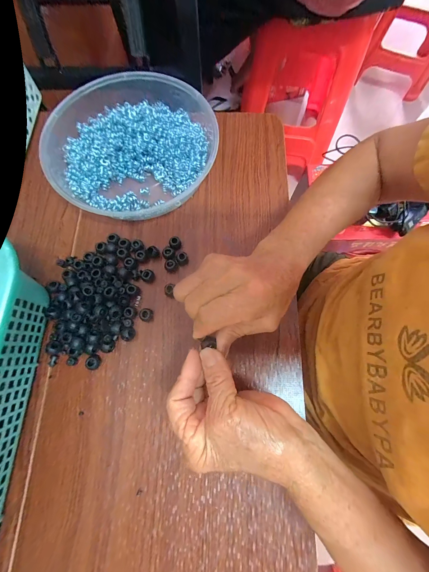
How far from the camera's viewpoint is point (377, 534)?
0.17 m

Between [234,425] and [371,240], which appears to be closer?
[234,425]

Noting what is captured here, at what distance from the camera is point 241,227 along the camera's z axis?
12.17 inches

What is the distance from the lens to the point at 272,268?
19.6cm

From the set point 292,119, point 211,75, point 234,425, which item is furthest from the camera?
point 292,119

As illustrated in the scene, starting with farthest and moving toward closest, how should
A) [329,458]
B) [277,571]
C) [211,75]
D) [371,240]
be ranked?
[211,75] → [371,240] → [277,571] → [329,458]

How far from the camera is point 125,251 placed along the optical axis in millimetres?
289

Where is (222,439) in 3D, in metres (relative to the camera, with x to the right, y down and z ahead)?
(0.006, 0.106, 0.160)

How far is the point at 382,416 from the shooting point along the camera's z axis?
197mm

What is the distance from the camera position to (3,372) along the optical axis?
20.3cm

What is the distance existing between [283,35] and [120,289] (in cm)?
73.5

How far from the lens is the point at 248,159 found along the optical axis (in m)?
0.34

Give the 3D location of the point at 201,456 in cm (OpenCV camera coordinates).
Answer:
(-1.0, 12.1, 16.4)

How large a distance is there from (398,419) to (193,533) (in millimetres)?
216

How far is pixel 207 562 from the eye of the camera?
8.53 inches

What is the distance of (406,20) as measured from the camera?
1133 mm

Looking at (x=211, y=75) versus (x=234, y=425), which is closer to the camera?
(x=234, y=425)

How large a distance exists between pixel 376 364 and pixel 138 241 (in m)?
0.29

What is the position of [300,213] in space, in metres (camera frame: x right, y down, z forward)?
(0.088, -0.074, 0.237)

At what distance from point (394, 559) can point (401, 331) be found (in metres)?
0.16

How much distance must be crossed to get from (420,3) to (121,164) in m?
1.82

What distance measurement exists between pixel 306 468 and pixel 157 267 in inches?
9.65

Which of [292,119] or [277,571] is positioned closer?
[277,571]
